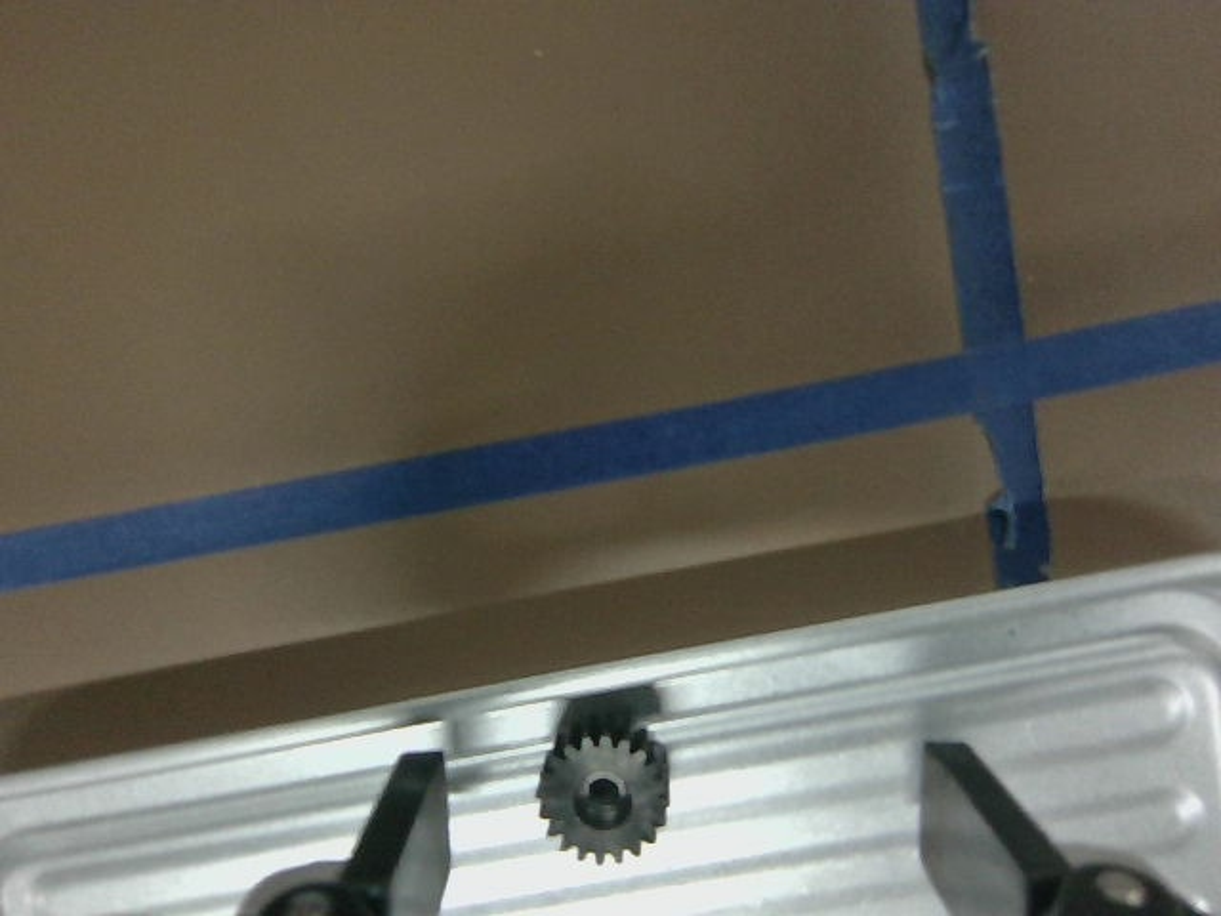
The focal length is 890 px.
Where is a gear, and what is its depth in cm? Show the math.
Pixel: (603, 787)
Edges: (541, 800), (666, 796)
Size in pixels = sqrt((666 - 541)^2 + (800 - 796)^2) = 125 px
True size: about 2.0 cm
Distance = focal length * true size / size in pixels = 890 * 2.0 / 125 = 14.2 cm
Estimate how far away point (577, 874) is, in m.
0.158
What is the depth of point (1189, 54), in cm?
13.9
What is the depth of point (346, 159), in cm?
14.5
